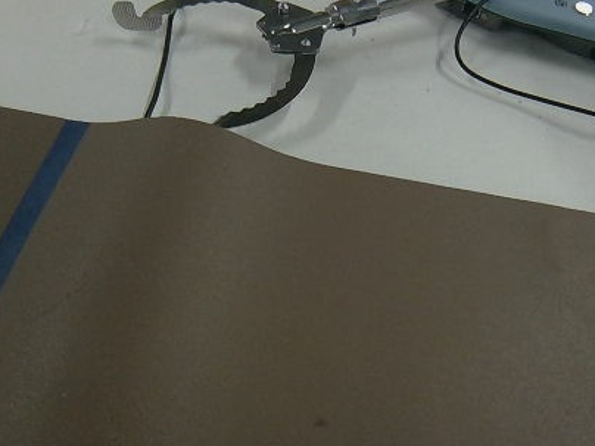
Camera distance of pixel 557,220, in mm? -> 281 mm
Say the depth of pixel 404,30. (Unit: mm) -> 548 mm
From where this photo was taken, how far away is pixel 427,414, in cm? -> 21.9 cm
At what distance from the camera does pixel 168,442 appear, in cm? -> 20.7 cm
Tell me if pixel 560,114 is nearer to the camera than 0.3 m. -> Nope
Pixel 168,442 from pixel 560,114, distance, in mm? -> 398 mm
